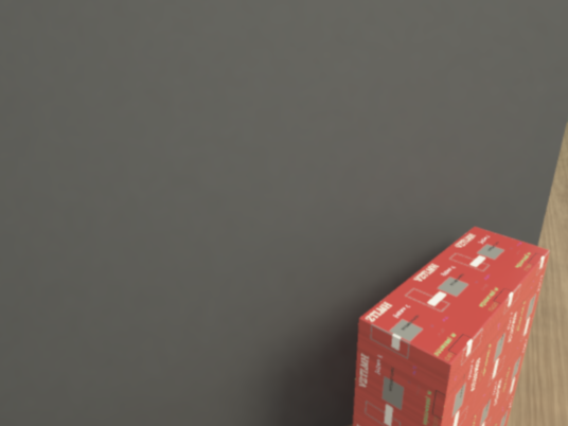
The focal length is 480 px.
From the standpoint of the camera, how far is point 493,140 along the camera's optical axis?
0.375 metres

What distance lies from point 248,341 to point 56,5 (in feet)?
0.865

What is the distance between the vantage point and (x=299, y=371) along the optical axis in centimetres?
41.6

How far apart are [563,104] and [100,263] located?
37.0 cm

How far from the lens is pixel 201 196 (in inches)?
12.79

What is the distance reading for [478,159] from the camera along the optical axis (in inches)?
14.89

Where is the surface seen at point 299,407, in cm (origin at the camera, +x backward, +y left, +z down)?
(-43.4, -1.4, 17.4)

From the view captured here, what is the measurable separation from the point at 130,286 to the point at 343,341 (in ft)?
0.611

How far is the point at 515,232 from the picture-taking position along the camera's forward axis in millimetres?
423

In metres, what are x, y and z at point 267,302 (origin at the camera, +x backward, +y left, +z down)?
(-0.376, 0.013, 0.070)

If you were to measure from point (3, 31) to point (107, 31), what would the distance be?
0.051 metres

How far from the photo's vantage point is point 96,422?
0.376 meters

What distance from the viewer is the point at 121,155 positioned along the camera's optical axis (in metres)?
0.299

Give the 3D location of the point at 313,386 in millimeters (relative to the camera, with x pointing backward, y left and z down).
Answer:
(-428, -26, 153)

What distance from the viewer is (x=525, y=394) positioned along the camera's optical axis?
1.610ft

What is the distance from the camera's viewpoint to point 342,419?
1.501 feet
